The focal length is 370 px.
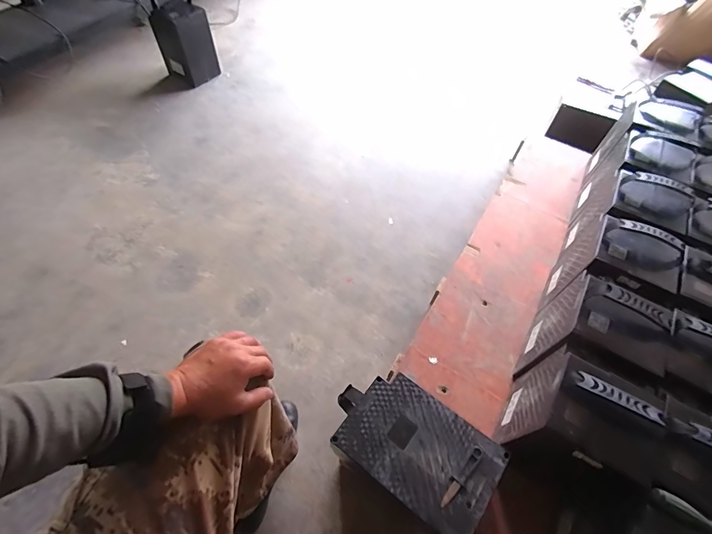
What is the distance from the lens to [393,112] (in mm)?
1658

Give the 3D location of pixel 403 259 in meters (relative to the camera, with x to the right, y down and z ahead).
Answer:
(0.148, -0.023, 1.159)

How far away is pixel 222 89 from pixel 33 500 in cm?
145.8

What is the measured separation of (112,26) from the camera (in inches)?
62.51

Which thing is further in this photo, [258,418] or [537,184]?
[537,184]

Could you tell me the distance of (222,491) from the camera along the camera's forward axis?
0.458 m

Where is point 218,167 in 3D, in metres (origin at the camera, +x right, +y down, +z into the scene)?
(-0.487, -0.352, 1.322)

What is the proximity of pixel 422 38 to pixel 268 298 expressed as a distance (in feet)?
6.145

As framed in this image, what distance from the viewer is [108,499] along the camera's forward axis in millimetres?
425

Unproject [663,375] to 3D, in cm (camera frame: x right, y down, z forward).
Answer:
(50.0, 17.7, 60.9)

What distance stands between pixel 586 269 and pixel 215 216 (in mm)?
1034

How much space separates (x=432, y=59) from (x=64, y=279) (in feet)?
6.556

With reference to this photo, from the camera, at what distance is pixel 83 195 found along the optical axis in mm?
1251

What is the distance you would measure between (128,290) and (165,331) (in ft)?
0.587

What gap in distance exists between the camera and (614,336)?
649 millimetres

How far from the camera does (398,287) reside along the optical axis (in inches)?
43.55

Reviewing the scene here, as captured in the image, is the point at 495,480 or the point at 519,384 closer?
the point at 495,480

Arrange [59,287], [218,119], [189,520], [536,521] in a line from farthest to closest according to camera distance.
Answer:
1. [218,119]
2. [59,287]
3. [536,521]
4. [189,520]

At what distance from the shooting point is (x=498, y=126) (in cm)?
167.9

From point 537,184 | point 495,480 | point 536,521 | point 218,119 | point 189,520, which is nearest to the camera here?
point 189,520

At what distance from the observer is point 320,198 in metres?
1.278

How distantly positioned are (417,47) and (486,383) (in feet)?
6.368

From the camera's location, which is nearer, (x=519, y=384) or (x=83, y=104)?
(x=519, y=384)
